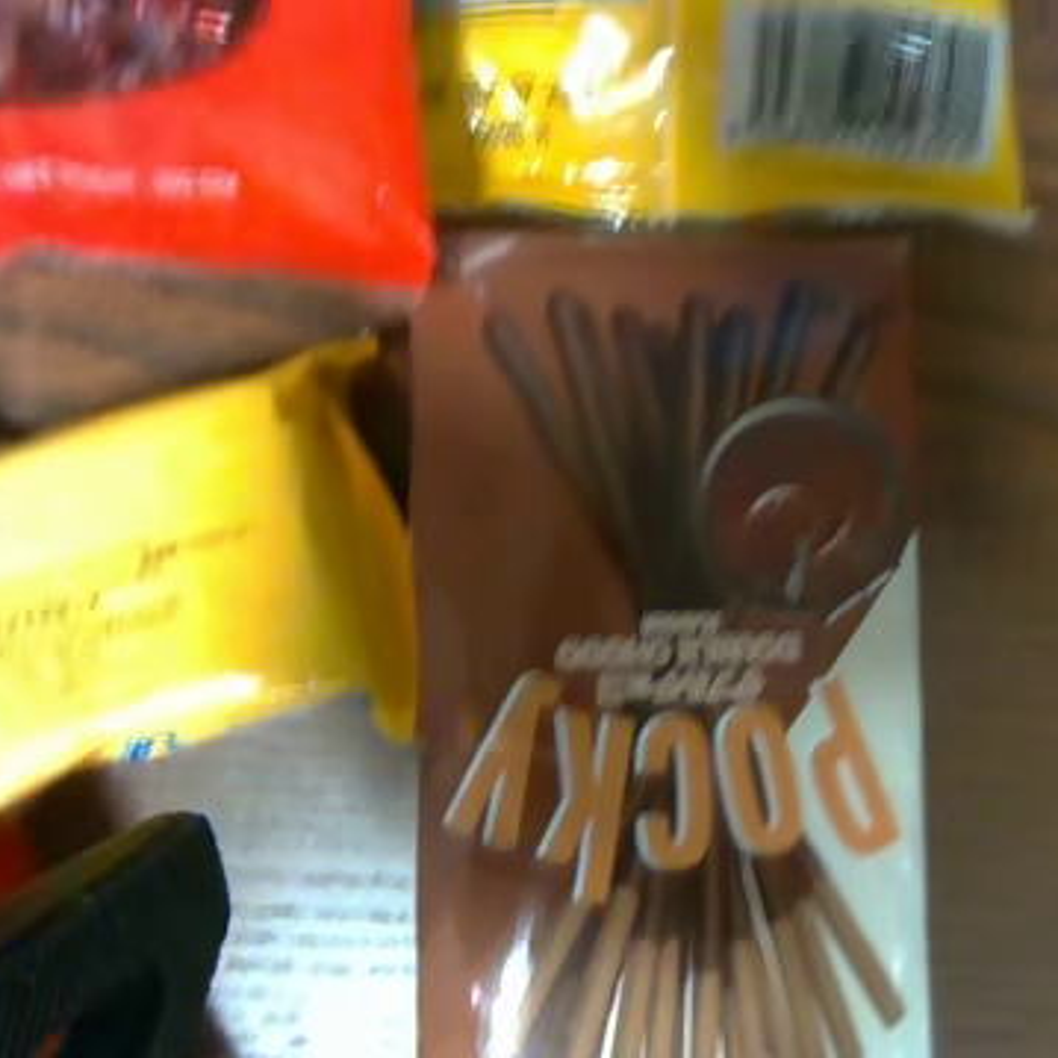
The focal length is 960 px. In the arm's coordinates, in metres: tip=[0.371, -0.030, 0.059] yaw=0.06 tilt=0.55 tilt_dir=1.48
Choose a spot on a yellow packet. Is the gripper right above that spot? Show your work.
Yellow packet: at (172, 567)
Spot straight below the gripper: (623, 792)
Error right in the image ≈ -0.064 m
Error up in the image ≈ 0.031 m
Image right, in the arm's axes = (cos(yaw), sin(yaw)) = (cos(0.06), sin(0.06)) = (0.998, 0.060)
Image up, in the arm's axes = (-sin(yaw), cos(yaw)) = (-0.060, 0.998)
Move = error right × image right + error up × image up = -0.064 × (0.998, 0.060) + 0.031 × (-0.060, 0.998) = (-0.066, 0.027) m
Target = tip + move = (0.371, -0.030) + (-0.066, 0.027) = (0.305, -0.003) m
Distance to move = √((-0.066)² + 0.027²) = 0.071 m
Lined up (within 0.02 m)? 0.071 ≥ 0.02, so no
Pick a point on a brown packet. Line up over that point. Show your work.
Brown packet: at (670, 776)
Spot straight below the gripper: (623, 792)
Error right in the image ≈ 0.007 m
Error up in the image ≈ 0.003 m
Image right, in the arm's axes = (cos(yaw), sin(yaw)) = (cos(0.06), sin(0.06)) = (0.998, 0.060)
Image up, in the arm's axes = (-sin(yaw), cos(yaw)) = (-0.060, 0.998)
Move = error right × image right + error up × image up = 0.007 × (0.998, 0.060) + 0.003 × (-0.060, 0.998) = (0.007, 0.003) m
Target = tip + move = (0.371, -0.030) + (0.007, 0.003) = (0.378, -0.027) m
Distance to move = √(0.007² + 0.003²) = 0.008 m
Already lined up (within 0.02 m)? 0.008 < 0.02, so yes
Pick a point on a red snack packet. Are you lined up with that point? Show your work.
Red snack packet: at (160, 128)
Spot straight below the gripper: (623, 792)
Error right in the image ≈ -0.065 m
Error up in the image ≈ 0.090 m
Image right, in the arm's axes = (cos(yaw), sin(yaw)) = (cos(0.06), sin(0.06)) = (0.998, 0.060)
Image up, in the arm's axes = (-sin(yaw), cos(yaw)) = (-0.060, 0.998)
Move = error right × image right + error up × image up = -0.065 × (0.998, 0.060) + 0.090 × (-0.060, 0.998) = (-0.070, 0.086) m
Target = tip + move = (0.371, -0.030) + (-0.070, 0.086) = (0.301, 0.056) m
Distance to move = √((-0.070)² + 0.086²) = 0.111 m
Lined up (within 0.02 m)? 0.111 ≥ 0.02, so no
